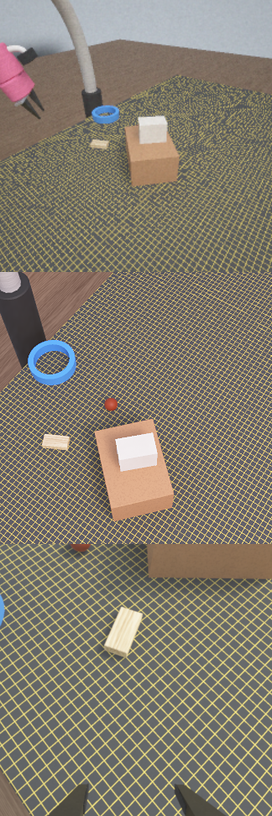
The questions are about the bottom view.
Find how much the block at pixel (123,632) is above or below the end effector axis, per the wrist camera.
=> Aligning the fingers with the block at pixel (123,632), as seen in the wrist camera, takes a vertical move of 8.5cm up.
Determine if the end effector, advanced 8cm along its pointing direction, would still be short of the block at pixel (123,632). (yes/no)
=> yes
